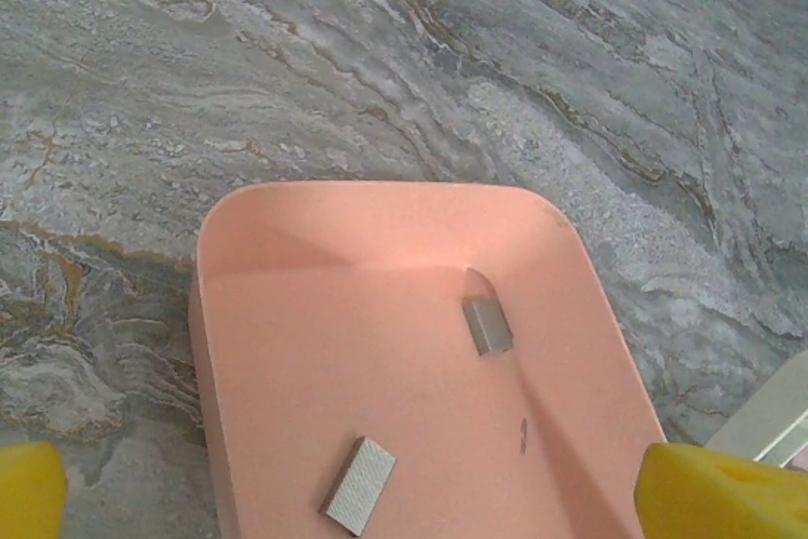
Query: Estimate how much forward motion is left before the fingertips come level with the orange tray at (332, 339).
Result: 8.9 centimetres
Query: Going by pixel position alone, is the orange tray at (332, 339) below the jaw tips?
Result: no
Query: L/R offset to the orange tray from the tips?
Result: left by 0.5 centimetres
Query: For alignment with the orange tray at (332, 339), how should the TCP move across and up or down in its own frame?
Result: left by 0.5 centimetres, down by 3.3 centimetres
